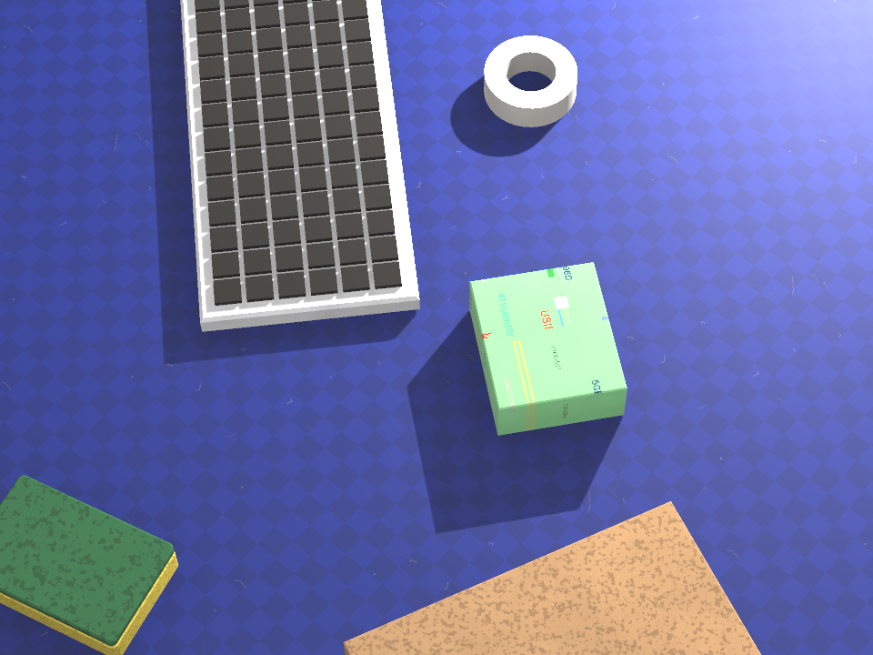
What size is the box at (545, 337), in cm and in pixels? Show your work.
True span ≈ 9.2 cm
Endpoints: (531, 272), (565, 424)
Span in the image = √((565 − 531)² + (424 − 272)²) = 156 px
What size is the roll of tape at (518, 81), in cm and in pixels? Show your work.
True span ≈ 5.8 cm
Endpoints: (484, 81), (576, 81)
Span in the image = 576 − 484 = 92 px
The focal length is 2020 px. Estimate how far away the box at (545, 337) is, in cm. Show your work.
Distance = focal length × true span / span in the image = 2020 × 9.2 / 156 = 119.1 cm
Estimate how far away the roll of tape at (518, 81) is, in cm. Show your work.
Distance = focal length × true span / span in the image = 2020 × 5.8 / 92 = 127.3 cm
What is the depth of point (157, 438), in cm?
116.2
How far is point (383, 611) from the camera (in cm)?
110.2
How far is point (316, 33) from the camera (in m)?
1.298
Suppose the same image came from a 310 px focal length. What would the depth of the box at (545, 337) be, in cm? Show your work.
Distance = focal length × true span / span in the image = 310 × 9.2 / 156 = 18.3 cm
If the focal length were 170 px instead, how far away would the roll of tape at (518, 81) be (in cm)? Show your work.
Distance = focal length × true span / span in the image = 170 × 5.8 / 92 = 10.7 cm
